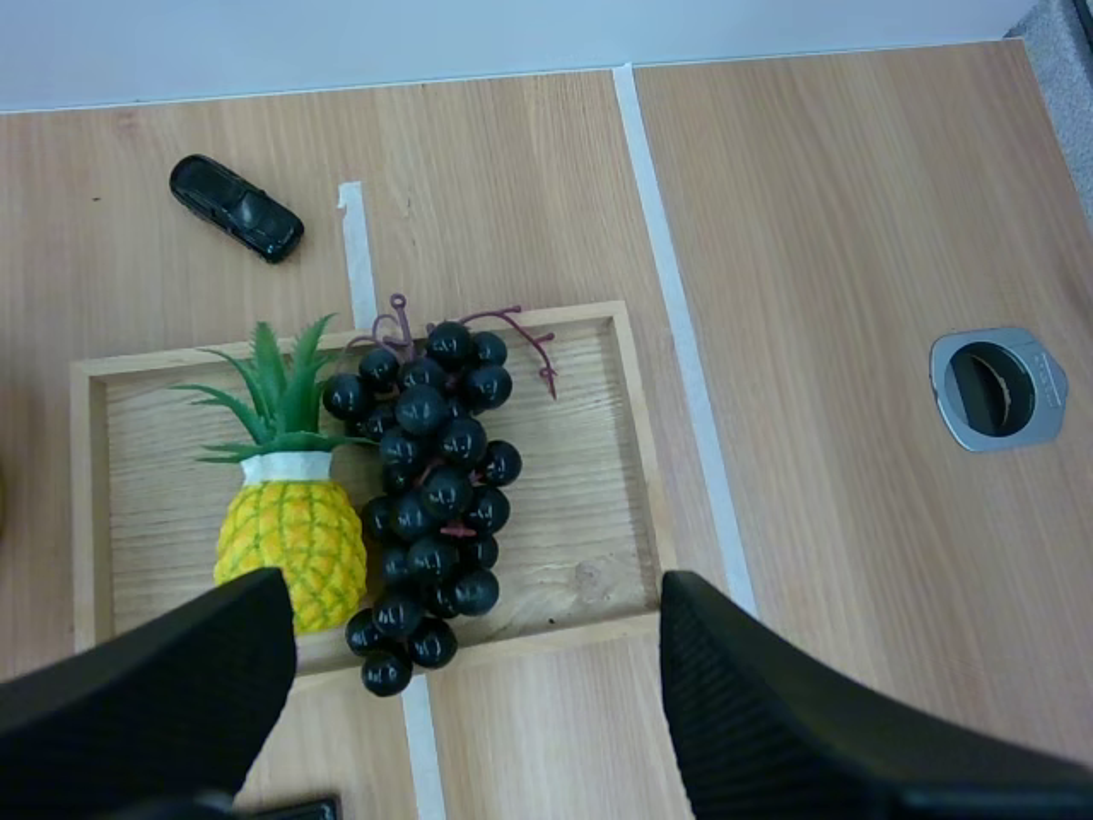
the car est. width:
27 millimetres
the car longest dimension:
69 millimetres
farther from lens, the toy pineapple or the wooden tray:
The wooden tray
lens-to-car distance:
326 millimetres
